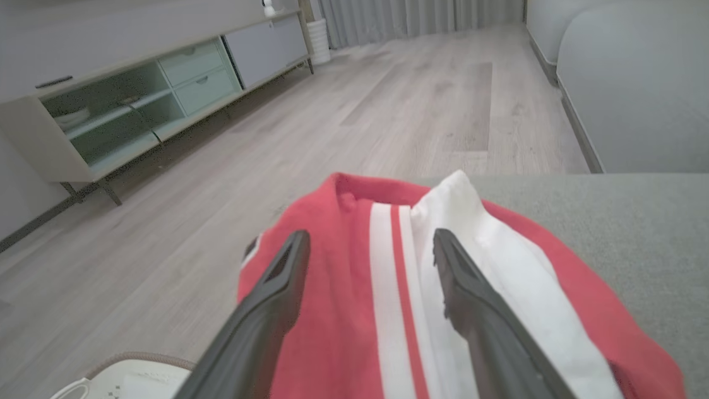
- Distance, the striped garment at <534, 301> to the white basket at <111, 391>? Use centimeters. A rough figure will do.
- Straight line: 68 centimeters.
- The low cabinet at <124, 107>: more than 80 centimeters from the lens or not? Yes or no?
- yes
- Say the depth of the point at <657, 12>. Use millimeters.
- 784 millimeters, roughly.
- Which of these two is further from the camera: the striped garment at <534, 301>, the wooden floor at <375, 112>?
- The wooden floor is further.
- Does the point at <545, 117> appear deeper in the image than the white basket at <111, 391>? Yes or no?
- yes
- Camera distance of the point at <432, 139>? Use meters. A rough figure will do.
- The point at <432, 139> sits about 1.25 meters away.
